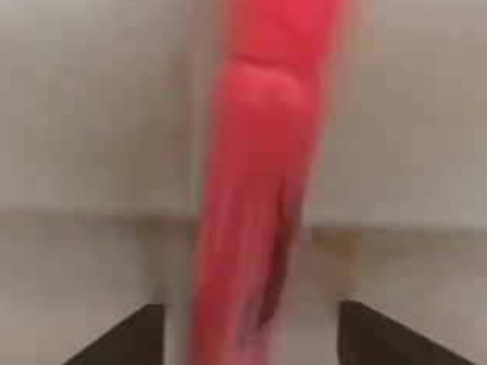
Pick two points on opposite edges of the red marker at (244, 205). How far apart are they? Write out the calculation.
True size ~ 1.9 cm
Endpoints: (203, 196), (299, 218)
Size in pixels = sqrt((299 - 203)**2 + (218 - 196)**2) = 98 px
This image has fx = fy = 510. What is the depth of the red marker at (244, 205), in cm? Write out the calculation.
Depth = focal length * true size / size in pixels = 510 * 1.9 / 98 = 9.9 cm
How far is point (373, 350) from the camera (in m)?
0.088
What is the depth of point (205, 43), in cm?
8.1
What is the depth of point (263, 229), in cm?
9.4
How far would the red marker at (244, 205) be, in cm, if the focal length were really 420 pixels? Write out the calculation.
Depth = focal length * true size / size in pixels = 420 * 1.9 / 98 = 8.1 cm
